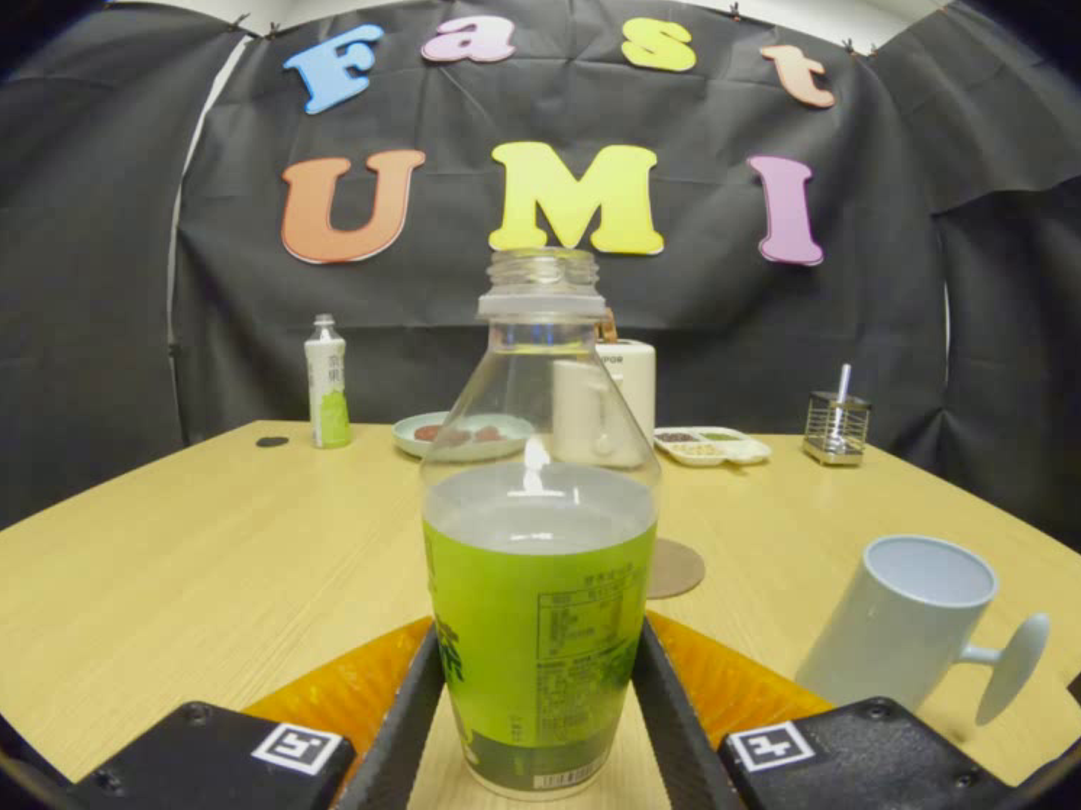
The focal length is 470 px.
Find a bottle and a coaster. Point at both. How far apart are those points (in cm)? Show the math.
Bottle: at (539, 468), depth ≈ 10.4 cm
Coaster: at (675, 574), depth ≈ 31.0 cm
Gap across the image ≈ 14.1 cm
Depth gap = 31.0 - 10.4 = 20.6 cm
Total distance = √(gap across the image² + depth gap²) = √(14.1² + 20.6²) = 25.0 cm
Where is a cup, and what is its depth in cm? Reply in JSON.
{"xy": [887, 649], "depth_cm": 12.6}
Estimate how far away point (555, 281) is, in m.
0.110
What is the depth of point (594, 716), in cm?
11.4
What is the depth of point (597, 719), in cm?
11.5
